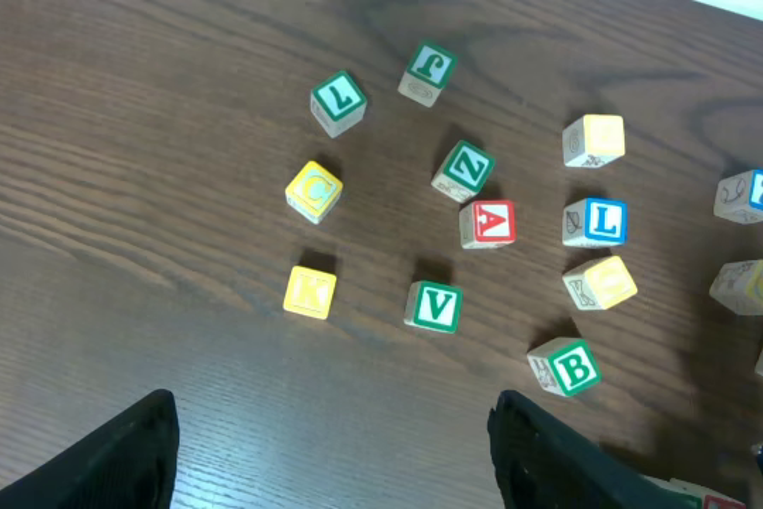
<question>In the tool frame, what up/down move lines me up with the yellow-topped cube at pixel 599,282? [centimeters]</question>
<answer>down by 8.4</answer>
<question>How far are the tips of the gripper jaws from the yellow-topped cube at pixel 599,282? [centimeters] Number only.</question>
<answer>29.1</answer>
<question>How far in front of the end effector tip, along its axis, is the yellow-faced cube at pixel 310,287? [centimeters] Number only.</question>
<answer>19.5</answer>
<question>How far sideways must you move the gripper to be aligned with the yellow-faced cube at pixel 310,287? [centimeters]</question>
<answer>left by 1.4</answer>
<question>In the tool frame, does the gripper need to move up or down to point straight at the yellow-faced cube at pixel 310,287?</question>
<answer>down</answer>
